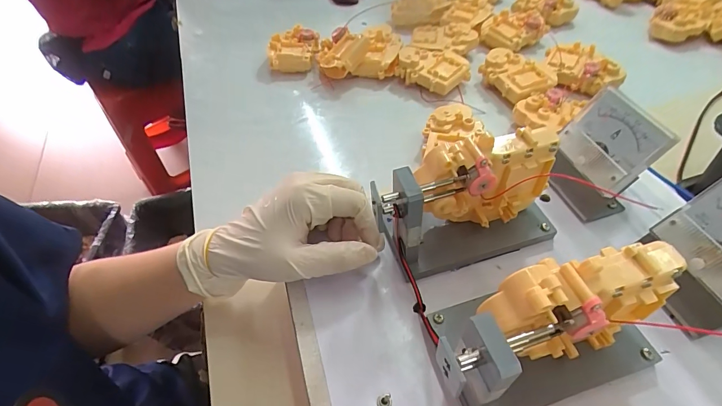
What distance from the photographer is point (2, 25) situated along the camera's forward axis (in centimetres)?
89.8

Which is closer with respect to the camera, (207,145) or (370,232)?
(370,232)

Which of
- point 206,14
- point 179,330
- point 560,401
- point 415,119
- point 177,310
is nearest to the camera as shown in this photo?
point 560,401

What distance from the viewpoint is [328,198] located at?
10.02 inches

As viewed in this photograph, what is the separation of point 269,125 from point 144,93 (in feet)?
2.171

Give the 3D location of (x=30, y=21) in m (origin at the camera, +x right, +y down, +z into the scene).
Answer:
(-0.785, -0.431, 0.890)

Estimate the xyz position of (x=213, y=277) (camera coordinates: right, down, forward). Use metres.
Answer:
(-0.113, 0.057, 0.286)

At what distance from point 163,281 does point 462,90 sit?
17.78 inches

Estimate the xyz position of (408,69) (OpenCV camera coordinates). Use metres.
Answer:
(0.065, -0.185, 0.520)

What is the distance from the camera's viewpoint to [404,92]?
0.539 meters

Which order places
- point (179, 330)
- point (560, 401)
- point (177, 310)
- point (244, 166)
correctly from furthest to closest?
1. point (179, 330)
2. point (244, 166)
3. point (177, 310)
4. point (560, 401)

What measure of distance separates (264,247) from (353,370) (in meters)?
0.099

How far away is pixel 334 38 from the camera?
0.557 meters

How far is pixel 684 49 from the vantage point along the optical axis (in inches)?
22.50

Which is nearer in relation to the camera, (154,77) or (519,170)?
(519,170)

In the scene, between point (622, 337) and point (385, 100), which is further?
point (385, 100)

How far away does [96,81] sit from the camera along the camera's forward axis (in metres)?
0.966

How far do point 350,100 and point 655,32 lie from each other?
486 millimetres

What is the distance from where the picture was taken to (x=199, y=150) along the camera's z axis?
0.572 m

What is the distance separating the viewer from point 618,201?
29.7cm

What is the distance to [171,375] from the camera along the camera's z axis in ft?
1.520

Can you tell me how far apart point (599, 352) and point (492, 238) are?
9.4cm

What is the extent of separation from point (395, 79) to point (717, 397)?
18.35 inches
